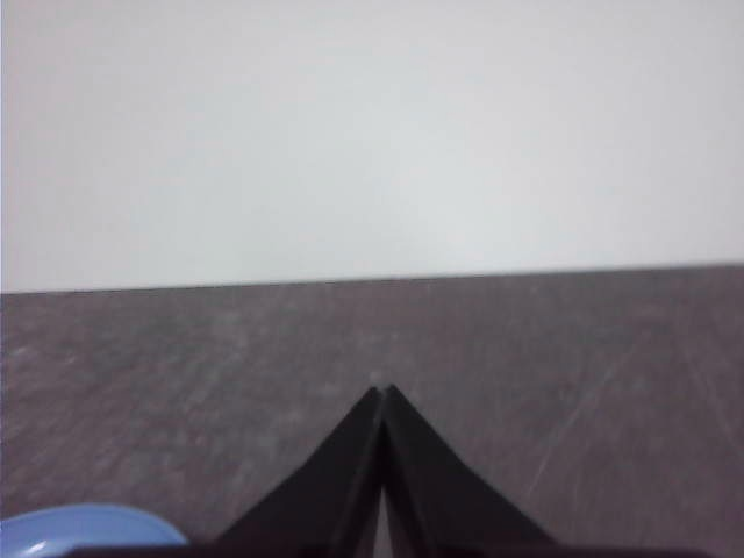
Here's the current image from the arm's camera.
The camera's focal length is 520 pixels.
(1) If you want to line up with the blue plate at (x=44, y=534), is it a left or a right move? Reply in plain English.
Solution: Aligning the TCP with the blue plate at (x=44, y=534) requires a shift to the left.
(2) How long is a straight line from the fingertips to the faint scratch at (x=616, y=366)? Reply in plain English.
Solution: Right now, the faint scratch at (x=616, y=366) is 432 millimetres from the gripper tips.
(3) Using the camera on my hand, how far up or down is the blue plate at (x=44, y=534) from where I point? Reply in plain English.
Solution: In the gripper's own frame, the blue plate at (x=44, y=534)'s up/down displacement from the approach line is 182 millimetres down.
(4) How far in front of the tool tip does the blue plate at (x=44, y=534) sit along the approach axis, ignoring sideways offset? Reply in plain English.
Solution: The approach depth from the fingertips to the blue plate at (x=44, y=534) is about 130 millimetres.
